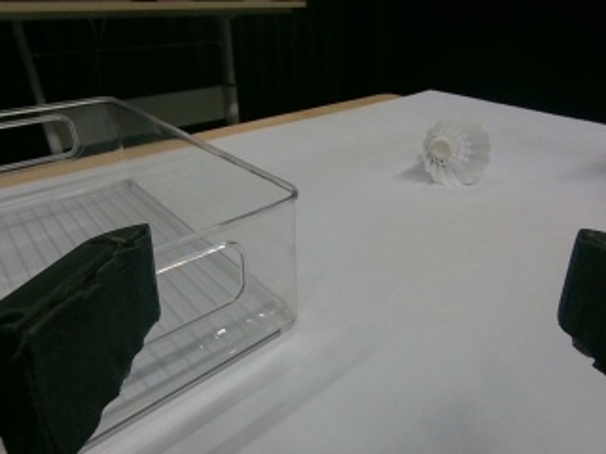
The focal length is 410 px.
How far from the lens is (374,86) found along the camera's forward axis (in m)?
1.500

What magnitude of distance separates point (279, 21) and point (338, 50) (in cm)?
28.4

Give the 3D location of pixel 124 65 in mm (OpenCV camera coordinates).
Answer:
(-666, -604, 1555)

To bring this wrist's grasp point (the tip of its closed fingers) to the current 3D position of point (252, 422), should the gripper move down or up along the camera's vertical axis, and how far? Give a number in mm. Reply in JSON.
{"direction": "down", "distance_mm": 74}

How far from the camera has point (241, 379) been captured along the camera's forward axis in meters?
0.191

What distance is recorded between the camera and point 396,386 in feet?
0.608

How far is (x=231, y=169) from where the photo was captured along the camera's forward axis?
8.74 inches

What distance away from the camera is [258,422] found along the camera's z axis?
0.563 ft

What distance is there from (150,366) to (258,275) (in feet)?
0.191

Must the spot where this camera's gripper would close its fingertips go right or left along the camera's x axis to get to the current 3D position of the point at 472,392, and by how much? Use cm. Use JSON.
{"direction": "right", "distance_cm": 6.2}

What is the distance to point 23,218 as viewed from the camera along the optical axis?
32.5 cm

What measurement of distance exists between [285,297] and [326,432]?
6.4 cm

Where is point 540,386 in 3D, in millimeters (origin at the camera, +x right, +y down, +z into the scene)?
(110, 74, 184)

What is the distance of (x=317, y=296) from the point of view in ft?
0.791

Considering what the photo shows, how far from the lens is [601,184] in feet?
1.222

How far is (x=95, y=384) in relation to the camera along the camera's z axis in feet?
0.228

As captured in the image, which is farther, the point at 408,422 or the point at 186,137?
the point at 186,137

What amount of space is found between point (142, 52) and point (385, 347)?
5.474 ft

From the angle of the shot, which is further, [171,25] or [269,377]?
[171,25]

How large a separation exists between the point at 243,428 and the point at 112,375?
11.2cm

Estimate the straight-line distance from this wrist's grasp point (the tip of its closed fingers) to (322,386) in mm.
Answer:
99

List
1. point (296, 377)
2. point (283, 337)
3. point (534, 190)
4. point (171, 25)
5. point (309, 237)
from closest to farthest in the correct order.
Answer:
point (296, 377), point (283, 337), point (309, 237), point (534, 190), point (171, 25)

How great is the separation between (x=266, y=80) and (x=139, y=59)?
0.498 metres

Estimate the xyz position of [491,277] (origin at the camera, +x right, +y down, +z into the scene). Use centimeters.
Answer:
(11.9, 3.2, 25.5)

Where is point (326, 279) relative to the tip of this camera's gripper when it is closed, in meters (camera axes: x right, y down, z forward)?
(0.000, 0.025, 0.142)

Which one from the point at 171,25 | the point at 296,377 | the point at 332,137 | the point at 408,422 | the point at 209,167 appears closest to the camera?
the point at 408,422

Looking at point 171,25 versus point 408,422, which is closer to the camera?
point 408,422
